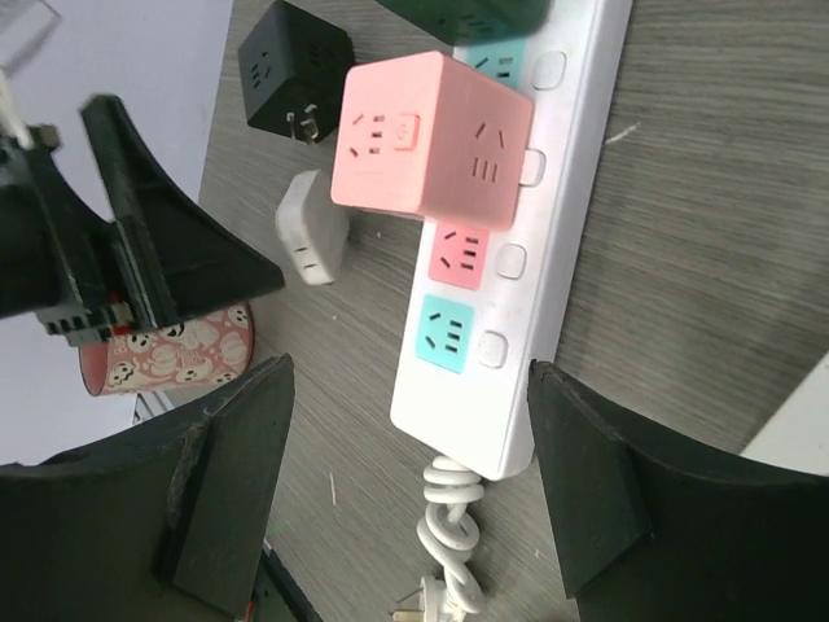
Input: Which way would a fan aimed from the black adapter at (294,57) at the power strip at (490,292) push the air, right or left as seen by the camera?
Output: Right.
Input: If the camera were rotated 180 degrees about its viewing axis, would the pink ghost mug appear to the right of the gripper?
Output: Yes.
Input: If a depth image from this camera shows near things brighter, would the power strip appear brighter than the pink ghost mug?
Output: Yes.
Input: Reading the scene right to left like a line of text, which comes first, the pink ghost mug or the power strip?
Output: The power strip.
Input: Scanning this photo from top to bottom, which of the power strip or the black adapter at (294,57) do you reach last?
Output: The power strip.
Input: At a constant speed, which of the pink ghost mug or the power strip would the camera reach later if heading straight for it?
Output: The pink ghost mug.
